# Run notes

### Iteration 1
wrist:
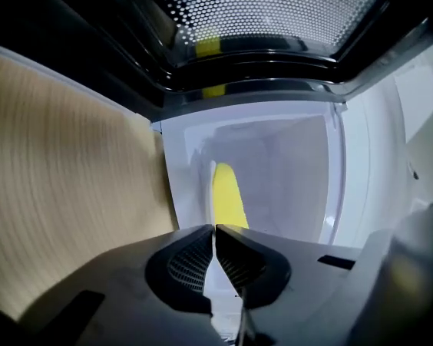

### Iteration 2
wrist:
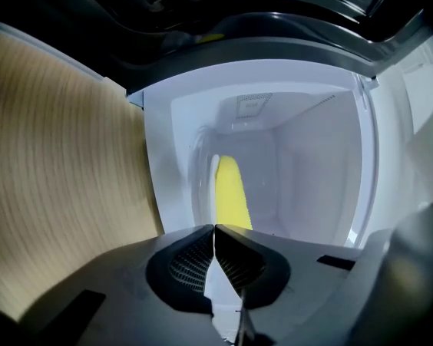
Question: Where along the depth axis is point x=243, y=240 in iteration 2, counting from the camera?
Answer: Roughly 7.4 centimetres

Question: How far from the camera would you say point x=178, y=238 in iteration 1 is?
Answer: Roughly 7.7 centimetres

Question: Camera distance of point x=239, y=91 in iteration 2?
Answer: Roughly 7.4 centimetres

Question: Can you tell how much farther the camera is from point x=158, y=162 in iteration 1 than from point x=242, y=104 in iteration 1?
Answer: Roughly 2.2 centimetres

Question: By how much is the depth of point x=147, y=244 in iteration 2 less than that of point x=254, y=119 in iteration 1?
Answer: 5.9 centimetres

